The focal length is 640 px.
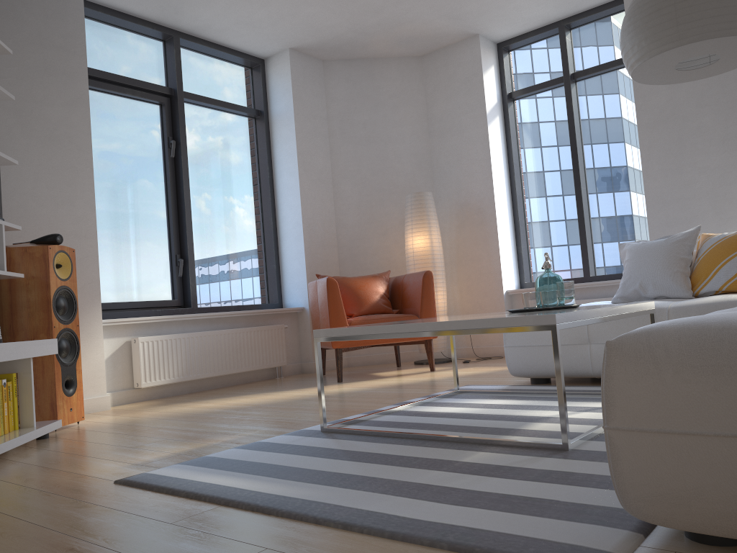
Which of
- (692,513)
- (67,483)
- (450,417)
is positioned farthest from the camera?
(450,417)

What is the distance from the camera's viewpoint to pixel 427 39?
236 inches

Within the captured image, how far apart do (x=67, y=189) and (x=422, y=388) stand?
2640 millimetres

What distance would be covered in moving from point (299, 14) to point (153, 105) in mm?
1422

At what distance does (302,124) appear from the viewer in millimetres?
5950

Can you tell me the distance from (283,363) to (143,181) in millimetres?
1893

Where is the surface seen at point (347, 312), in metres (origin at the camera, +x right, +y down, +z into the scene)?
(-0.16, 0.28, 5.09)

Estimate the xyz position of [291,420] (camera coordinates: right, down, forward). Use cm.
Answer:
(-38, 71, 315)

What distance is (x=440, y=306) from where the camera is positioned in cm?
569

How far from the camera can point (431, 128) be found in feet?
20.6

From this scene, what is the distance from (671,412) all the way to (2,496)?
6.66 feet

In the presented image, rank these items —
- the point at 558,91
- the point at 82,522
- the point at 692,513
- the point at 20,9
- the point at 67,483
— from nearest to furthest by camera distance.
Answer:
1. the point at 692,513
2. the point at 82,522
3. the point at 67,483
4. the point at 20,9
5. the point at 558,91

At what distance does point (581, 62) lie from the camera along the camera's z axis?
5.80 m

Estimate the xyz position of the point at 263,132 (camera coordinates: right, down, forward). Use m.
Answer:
(-0.99, -1.36, 6.06)

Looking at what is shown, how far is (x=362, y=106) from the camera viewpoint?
626 cm

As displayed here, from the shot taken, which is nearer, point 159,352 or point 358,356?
point 159,352

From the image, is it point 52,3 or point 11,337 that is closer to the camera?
point 11,337

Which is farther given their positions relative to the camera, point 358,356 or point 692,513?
point 358,356

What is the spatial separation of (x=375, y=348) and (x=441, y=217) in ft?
4.67

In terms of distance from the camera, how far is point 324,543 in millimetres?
1405

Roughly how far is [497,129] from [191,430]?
4183 millimetres

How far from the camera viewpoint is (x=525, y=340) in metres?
3.68

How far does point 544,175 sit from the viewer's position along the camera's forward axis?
19.8 ft
